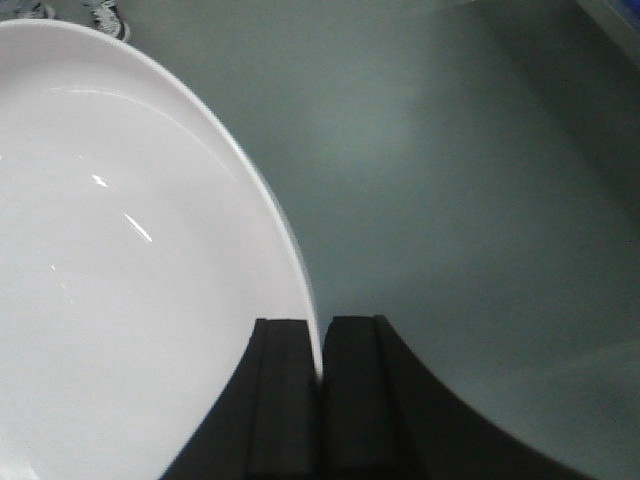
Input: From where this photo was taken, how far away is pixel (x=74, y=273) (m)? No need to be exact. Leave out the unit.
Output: 0.16
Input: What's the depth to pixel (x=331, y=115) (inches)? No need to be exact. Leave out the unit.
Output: 59
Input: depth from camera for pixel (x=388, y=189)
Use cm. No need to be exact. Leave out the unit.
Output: 133
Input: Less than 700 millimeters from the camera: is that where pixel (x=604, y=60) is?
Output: no
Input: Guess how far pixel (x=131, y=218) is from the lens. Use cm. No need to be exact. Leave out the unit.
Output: 16
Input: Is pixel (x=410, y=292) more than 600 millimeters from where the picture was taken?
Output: yes
